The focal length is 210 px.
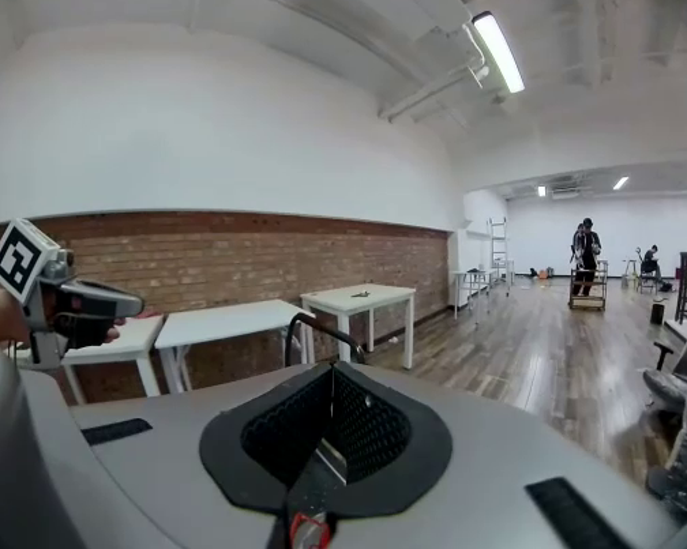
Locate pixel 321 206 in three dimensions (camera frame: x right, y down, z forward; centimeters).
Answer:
(-18.4, -56.7, 164.6)

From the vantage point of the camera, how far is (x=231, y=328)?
90.0cm

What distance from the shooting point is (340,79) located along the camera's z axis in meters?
1.702

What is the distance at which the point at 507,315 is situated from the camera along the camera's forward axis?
2.905m

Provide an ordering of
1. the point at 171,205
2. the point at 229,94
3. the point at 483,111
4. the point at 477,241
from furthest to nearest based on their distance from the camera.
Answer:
the point at 477,241 → the point at 483,111 → the point at 229,94 → the point at 171,205

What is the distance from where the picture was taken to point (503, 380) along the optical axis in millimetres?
1405

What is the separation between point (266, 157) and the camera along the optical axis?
1329mm

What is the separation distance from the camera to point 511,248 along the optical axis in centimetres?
479.8

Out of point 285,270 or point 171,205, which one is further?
point 285,270

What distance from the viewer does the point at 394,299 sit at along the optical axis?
1564mm

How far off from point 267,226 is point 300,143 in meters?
0.750

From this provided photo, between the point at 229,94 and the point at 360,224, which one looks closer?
the point at 229,94

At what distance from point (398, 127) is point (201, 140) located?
234.0 centimetres

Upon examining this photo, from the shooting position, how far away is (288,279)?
1643mm

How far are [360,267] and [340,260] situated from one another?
277mm

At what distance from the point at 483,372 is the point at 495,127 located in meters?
3.479

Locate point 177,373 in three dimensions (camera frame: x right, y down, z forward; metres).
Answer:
(-0.813, 0.508, 0.794)

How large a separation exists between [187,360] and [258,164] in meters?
1.501

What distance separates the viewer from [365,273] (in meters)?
2.183

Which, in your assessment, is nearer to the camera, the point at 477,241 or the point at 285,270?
the point at 285,270

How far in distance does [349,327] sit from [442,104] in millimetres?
3127

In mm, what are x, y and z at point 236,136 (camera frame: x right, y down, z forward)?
(-751, -977, 1175)

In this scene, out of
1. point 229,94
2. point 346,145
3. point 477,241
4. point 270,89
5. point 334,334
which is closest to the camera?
point 334,334
